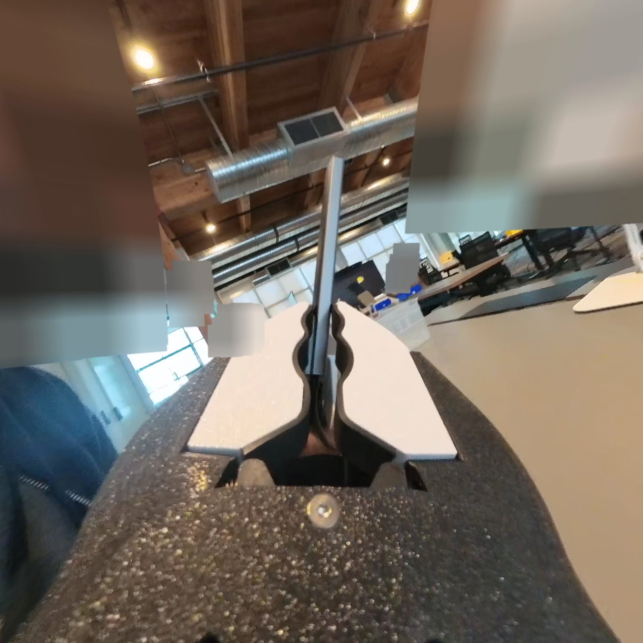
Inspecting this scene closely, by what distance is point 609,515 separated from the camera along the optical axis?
0.446 feet

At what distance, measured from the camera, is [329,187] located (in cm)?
12.5

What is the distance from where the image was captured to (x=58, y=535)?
0.597 feet

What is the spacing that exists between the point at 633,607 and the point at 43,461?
34.3cm

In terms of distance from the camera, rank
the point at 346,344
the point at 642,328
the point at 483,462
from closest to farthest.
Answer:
the point at 483,462 → the point at 346,344 → the point at 642,328

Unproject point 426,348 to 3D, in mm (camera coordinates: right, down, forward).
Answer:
(228, 59, 585)

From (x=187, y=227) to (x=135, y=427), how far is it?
3.080 metres

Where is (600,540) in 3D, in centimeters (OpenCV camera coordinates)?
(13.3, 10.4, 12.8)

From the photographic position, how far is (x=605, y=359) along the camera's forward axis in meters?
0.250

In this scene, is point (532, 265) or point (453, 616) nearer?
point (453, 616)

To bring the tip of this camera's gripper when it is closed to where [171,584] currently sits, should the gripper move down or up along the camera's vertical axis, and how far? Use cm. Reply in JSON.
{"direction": "down", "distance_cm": 4.8}

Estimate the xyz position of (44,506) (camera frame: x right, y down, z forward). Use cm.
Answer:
(-19.1, 12.8, 18.6)

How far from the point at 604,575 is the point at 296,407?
0.160 meters

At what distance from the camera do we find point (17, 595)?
15.1cm

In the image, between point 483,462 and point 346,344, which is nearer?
point 483,462

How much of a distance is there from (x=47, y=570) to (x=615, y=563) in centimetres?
30.6

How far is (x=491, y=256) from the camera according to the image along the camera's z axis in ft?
11.328

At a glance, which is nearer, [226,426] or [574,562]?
[226,426]

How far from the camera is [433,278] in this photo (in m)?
4.721

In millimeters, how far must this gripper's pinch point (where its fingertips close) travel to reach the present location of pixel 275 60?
2737

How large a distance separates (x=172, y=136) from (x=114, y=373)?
2907mm

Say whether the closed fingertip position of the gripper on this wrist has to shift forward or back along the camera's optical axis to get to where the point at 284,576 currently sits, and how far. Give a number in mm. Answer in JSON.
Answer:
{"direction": "back", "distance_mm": 102}

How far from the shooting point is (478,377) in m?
0.343

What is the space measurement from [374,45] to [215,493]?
4.432 m

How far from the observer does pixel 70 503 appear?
8.01 inches

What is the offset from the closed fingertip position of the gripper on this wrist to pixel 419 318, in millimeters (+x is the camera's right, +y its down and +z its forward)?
(228, 2, 488)

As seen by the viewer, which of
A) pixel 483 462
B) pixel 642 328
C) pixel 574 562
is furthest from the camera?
pixel 642 328
